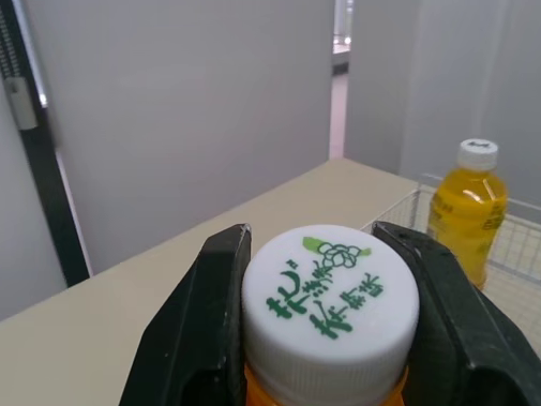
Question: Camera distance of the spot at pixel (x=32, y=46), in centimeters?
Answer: 63.3

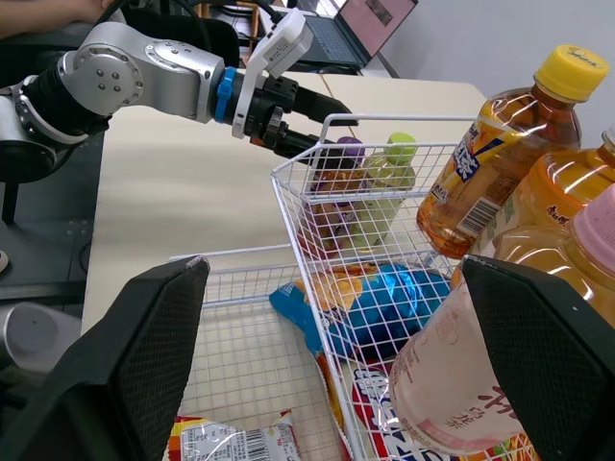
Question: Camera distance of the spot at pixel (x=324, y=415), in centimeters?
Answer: 34.3

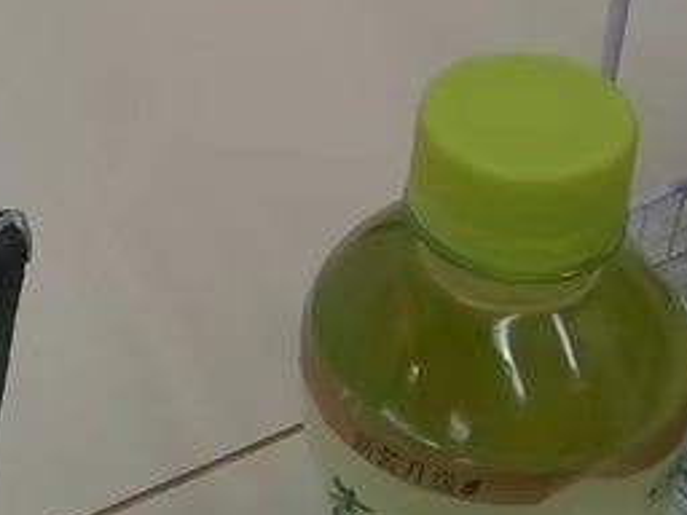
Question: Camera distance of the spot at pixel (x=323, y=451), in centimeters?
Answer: 17.0

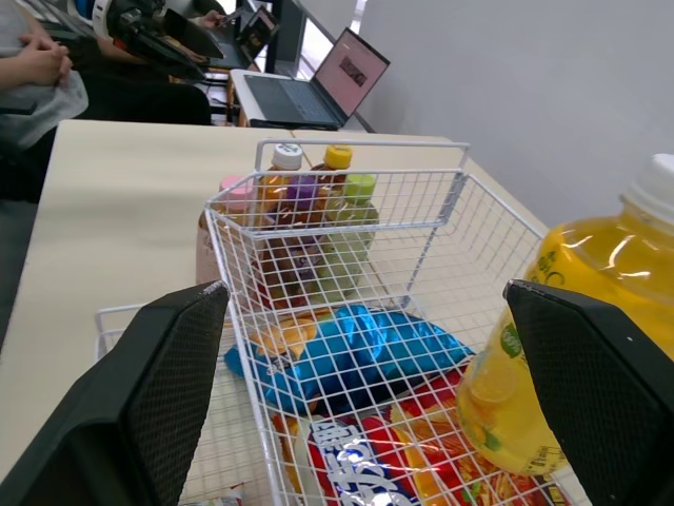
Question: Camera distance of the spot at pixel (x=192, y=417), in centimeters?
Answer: 7.6

